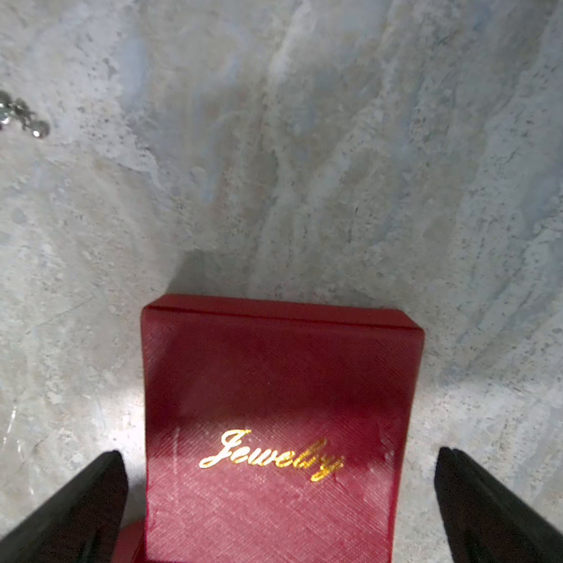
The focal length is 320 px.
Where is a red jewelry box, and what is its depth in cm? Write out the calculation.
Location: (280, 386)
Edge pixels: (146, 428), (404, 446)
Apparent size = √((404 − 146)² + (446 − 428)²) = 259 px
Real size ≈ 7.4 cm
Distance from the camera = focal length × real size ÷ apparent size = 320 × 7.4 ÷ 259 = 9.1 cm
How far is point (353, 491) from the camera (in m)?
0.095
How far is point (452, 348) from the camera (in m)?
0.117
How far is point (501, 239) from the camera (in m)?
0.109
